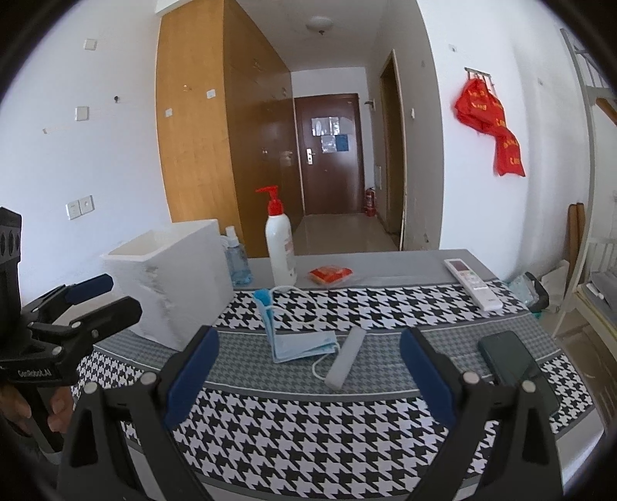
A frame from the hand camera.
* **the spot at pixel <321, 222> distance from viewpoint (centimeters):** 354
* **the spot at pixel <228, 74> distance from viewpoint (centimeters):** 113
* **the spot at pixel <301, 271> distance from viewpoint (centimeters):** 53
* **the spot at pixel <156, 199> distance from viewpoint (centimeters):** 137
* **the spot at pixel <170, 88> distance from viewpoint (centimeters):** 111
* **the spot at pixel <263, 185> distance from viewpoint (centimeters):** 197
